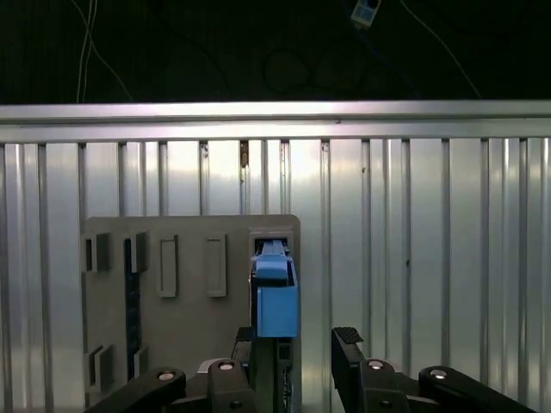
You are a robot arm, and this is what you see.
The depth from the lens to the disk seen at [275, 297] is 17.7 cm.
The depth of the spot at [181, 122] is 34.0 cm.
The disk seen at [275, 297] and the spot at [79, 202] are 25.6 cm apart.
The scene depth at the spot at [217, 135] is 33.7 cm.
